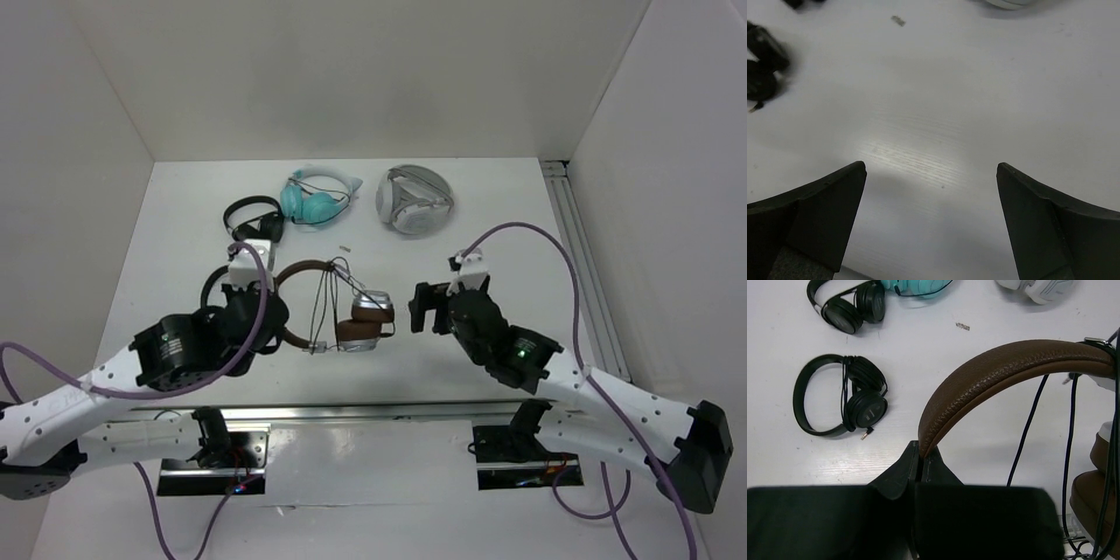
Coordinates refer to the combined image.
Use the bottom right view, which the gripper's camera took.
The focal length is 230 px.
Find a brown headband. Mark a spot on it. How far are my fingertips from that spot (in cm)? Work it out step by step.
Where the fingertips would meet: pixel (923, 447), depth ~ 14.9 cm
Brown headband: pixel (1010, 361), depth ~ 10.4 cm
Ahead = object depth - fingertip depth = 10.4 - 14.9 = -4.5 cm
Right of the fingertips ~ 4.1 cm
Down from the fingertips ~ -4.4 cm
Straight-line distance = sqrt(ahead**2 + right**2 + down**2) = sqrt((-4.5)**2 + 4.1**2 + (-4.4)**2) = 7.5 cm
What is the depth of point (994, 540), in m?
0.03
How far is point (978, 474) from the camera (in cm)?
40.3
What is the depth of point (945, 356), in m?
0.46
